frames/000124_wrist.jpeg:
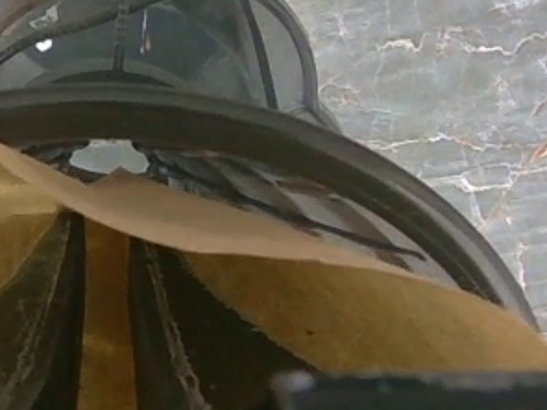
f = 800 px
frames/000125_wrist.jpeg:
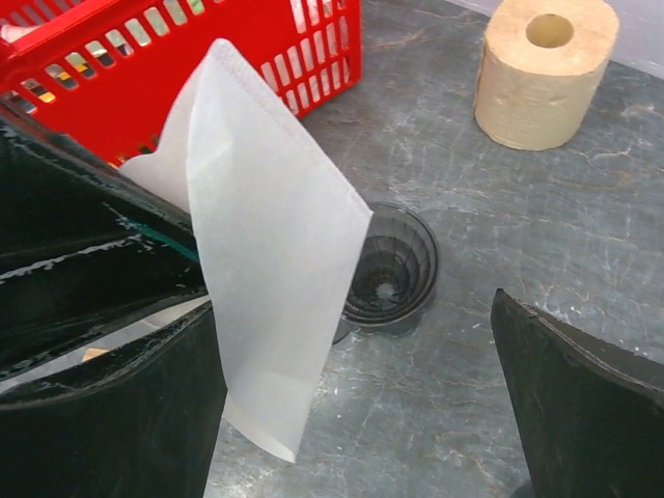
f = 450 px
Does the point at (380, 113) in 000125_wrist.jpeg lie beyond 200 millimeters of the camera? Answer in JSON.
{"result": true}
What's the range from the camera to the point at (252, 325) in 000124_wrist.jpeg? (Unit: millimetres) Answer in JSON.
{"result_mm": 94}
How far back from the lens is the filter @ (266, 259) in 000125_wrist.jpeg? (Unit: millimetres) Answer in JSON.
{"result_mm": 148}
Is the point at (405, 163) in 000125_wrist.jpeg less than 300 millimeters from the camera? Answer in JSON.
{"result": false}
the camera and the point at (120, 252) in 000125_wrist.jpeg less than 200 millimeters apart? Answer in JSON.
{"result": true}
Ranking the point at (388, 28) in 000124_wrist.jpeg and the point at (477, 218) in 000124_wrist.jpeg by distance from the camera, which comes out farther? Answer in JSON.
{"result": "point at (477, 218) in 000124_wrist.jpeg"}
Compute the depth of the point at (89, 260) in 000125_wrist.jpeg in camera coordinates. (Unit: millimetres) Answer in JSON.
{"result_mm": 123}
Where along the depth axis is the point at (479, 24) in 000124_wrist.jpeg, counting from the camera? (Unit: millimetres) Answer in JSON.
{"result_mm": 299}
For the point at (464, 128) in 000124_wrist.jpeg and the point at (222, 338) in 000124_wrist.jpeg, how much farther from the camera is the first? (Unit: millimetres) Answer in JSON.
{"result_mm": 233}
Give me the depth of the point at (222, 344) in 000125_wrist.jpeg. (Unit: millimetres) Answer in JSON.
{"result_mm": 133}
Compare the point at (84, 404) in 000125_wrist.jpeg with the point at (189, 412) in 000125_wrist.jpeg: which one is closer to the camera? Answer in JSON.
{"result": "point at (84, 404) in 000125_wrist.jpeg"}
